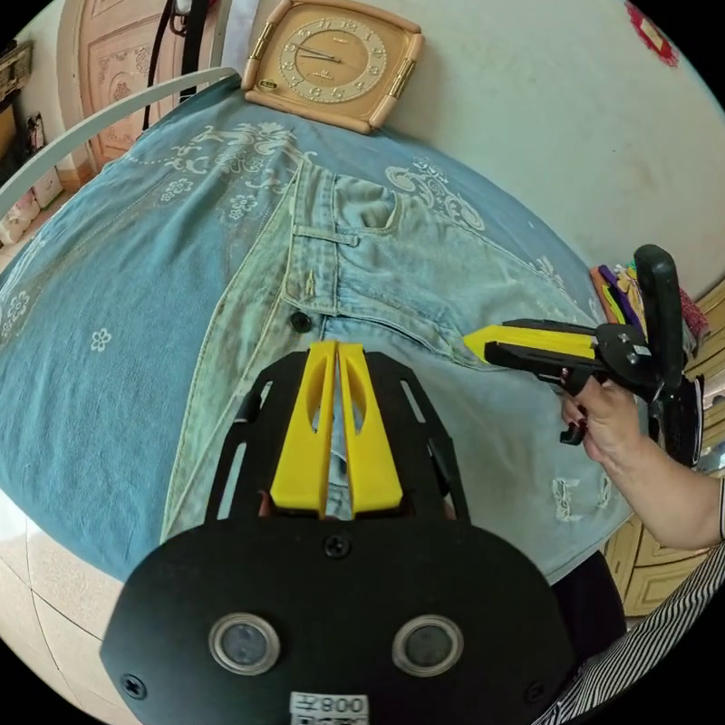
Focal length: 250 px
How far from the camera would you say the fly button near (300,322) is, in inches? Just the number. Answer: 8.4
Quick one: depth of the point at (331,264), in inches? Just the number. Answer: 9.6
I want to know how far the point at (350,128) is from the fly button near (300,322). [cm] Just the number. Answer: 52.1
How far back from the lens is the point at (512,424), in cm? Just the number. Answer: 26.5
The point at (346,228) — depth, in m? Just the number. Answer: 0.269
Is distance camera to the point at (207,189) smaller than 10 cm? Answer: Nope
